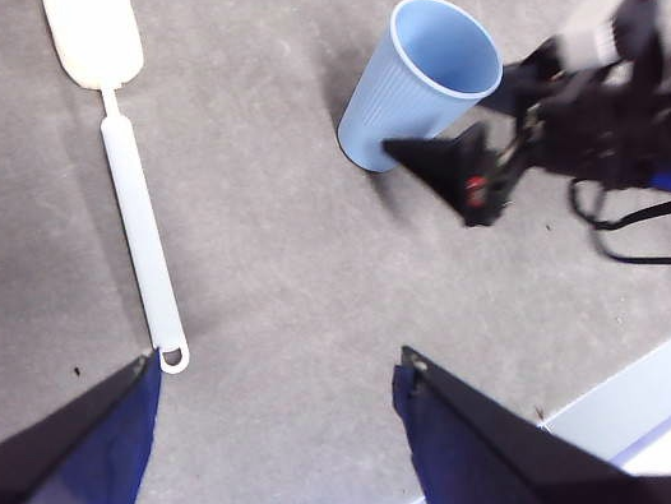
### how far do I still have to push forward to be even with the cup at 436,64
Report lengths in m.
Roughly 0.314 metres

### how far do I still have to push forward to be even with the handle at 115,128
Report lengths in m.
Roughly 0.257 metres

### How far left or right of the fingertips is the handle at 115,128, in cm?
10.5 centimetres left

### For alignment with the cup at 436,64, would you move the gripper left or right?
Right

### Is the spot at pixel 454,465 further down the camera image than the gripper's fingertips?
Yes

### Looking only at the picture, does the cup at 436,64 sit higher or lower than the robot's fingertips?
Higher

